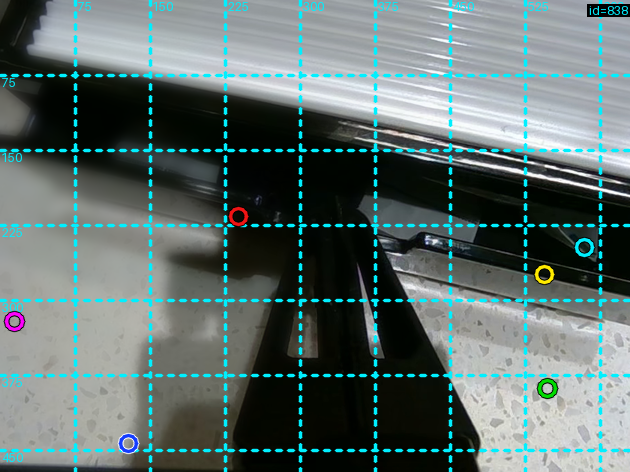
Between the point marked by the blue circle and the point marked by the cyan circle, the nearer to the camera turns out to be the point marked by the cyan circle.
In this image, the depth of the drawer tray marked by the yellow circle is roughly 12.1 cm.
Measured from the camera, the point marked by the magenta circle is 17.2 cm away.
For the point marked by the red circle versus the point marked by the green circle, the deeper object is the point marked by the green circle.
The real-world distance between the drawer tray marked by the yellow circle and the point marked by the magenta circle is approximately 18.8 cm.
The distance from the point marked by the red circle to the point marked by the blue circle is 9.6 cm.
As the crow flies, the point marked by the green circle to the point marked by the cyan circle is 6.4 cm.
